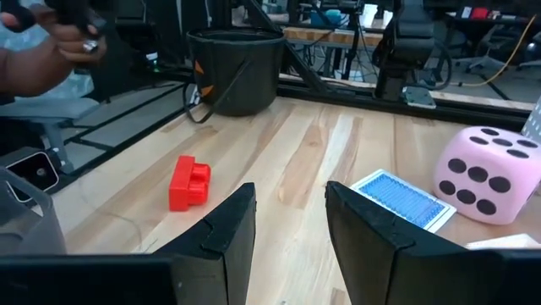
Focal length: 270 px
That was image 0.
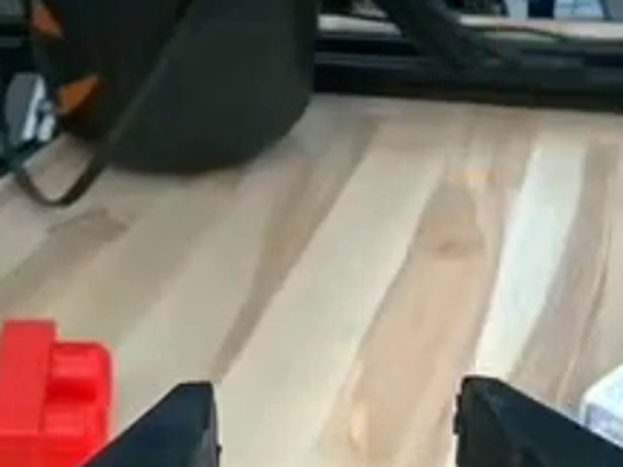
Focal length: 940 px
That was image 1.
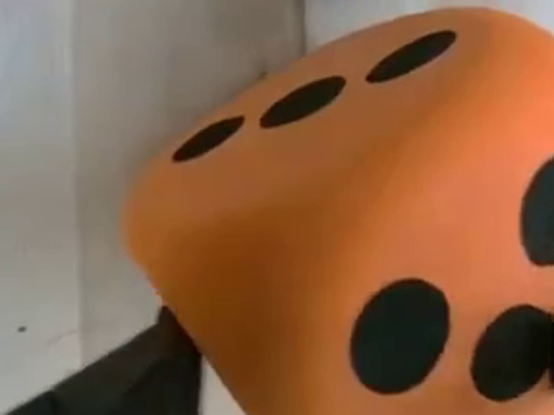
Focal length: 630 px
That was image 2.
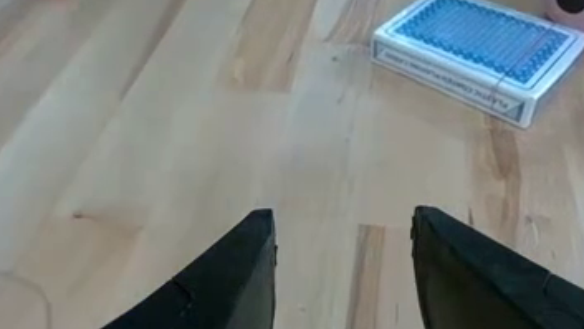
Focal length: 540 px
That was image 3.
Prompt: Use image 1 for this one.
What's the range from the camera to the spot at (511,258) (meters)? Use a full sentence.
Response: The spot at (511,258) appears at a camera distance of 0.418 meters.

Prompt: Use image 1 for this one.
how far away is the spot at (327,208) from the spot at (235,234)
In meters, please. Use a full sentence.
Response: The spot at (327,208) lies at a distance from the spot at (235,234) of about 0.051 meters.

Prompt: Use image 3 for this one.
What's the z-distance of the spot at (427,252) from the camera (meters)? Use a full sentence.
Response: The spot at (427,252) appears at a camera distance of 0.095 meters.

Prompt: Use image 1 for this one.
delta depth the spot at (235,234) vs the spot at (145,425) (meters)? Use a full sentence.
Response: Seen from the camera, the spot at (235,234) lies further off than the spot at (145,425) by about 0.354 meters.

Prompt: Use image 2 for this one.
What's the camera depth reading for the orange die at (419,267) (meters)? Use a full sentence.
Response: The distance between the lens and the orange die at (419,267) is 0.082 meters.

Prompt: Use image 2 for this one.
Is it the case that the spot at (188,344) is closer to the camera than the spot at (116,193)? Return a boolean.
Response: True

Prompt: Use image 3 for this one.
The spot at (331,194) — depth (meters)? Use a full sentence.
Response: The camera is separated from the spot at (331,194) by 0.230 meters.

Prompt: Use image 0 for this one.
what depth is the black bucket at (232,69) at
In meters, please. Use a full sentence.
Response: Seen from the camera, the black bucket at (232,69) lies at a depth of 0.437 meters.

